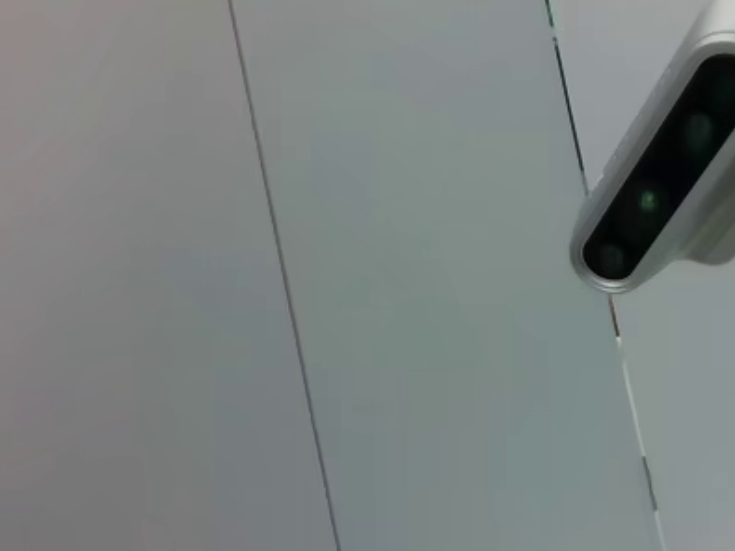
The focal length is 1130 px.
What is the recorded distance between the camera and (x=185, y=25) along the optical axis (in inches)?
23.25

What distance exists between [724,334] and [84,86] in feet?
1.830

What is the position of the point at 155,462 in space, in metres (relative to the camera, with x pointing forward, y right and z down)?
(0.519, -0.098, 0.086)

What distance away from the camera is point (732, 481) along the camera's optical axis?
888 millimetres

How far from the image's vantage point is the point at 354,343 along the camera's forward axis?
65.4 centimetres

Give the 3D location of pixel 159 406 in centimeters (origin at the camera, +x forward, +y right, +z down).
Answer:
(52.7, -9.8, 6.1)

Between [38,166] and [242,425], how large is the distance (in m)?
0.163

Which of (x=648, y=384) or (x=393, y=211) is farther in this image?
(x=648, y=384)

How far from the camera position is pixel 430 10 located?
790mm

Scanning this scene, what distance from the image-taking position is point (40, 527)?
0.464 meters

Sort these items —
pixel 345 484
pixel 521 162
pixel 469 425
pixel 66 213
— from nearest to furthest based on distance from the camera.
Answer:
pixel 66 213, pixel 345 484, pixel 469 425, pixel 521 162

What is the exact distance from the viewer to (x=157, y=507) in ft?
1.688

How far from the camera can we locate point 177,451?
0.530 meters

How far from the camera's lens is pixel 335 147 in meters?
0.674

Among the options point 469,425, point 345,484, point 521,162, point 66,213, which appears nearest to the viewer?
point 66,213

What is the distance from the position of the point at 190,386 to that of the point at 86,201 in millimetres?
100

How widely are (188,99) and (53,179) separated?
0.103 metres

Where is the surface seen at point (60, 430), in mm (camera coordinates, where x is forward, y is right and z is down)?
(481, -131, 66)

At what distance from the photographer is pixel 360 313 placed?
26.10 inches

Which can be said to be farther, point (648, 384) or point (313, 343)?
point (648, 384)

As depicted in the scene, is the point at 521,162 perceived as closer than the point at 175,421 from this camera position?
No

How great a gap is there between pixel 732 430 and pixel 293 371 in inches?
17.12

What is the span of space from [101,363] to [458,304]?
12.02 inches
